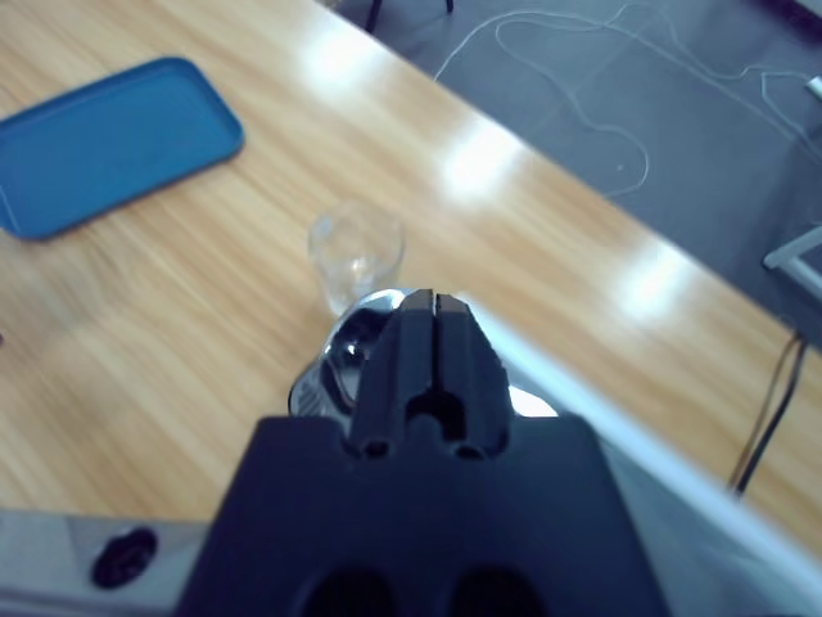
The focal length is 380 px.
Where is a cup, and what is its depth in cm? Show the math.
Location: (355, 241)
Edge pixels: (319, 270), (401, 226)
Size in the image = √((401 − 319)² + (270 − 226)²) = 93 px
Actual size ≈ 8.2 cm
Depth = focal length × actual size ÷ size in the image = 380 × 8.2 ÷ 93 = 33.5 cm
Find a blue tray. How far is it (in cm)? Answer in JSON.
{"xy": [138, 129], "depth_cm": 39.7}
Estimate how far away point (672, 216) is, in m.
1.469
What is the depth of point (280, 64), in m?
0.459
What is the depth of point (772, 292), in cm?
140.4
